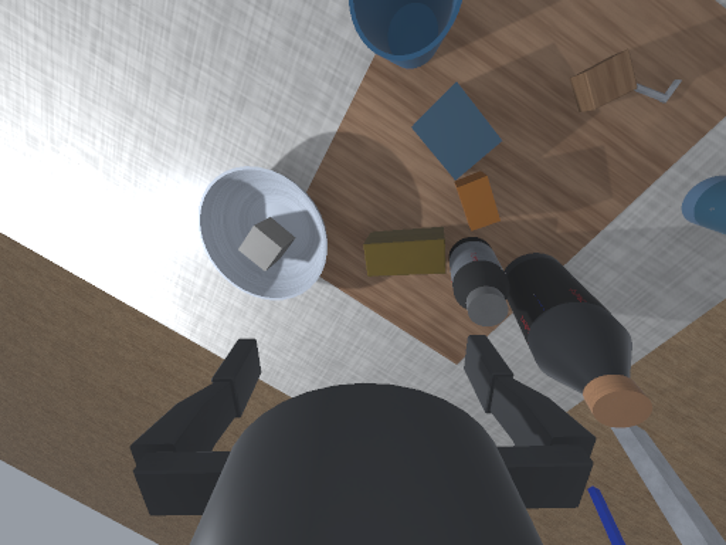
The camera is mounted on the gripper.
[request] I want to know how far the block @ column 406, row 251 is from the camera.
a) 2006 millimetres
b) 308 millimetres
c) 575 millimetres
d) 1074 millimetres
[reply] b)
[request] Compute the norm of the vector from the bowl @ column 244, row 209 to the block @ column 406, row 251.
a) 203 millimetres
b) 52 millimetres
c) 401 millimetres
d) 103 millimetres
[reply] a)
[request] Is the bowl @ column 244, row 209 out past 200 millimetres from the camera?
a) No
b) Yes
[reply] b)
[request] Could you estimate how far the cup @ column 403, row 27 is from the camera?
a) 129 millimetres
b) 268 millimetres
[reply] b)
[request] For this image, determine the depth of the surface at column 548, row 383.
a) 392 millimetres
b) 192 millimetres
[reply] a)
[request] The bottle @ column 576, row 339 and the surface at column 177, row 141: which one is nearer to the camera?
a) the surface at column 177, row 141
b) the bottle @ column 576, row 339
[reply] b)
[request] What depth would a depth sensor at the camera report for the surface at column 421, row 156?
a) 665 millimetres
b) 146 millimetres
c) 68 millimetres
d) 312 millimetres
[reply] d)
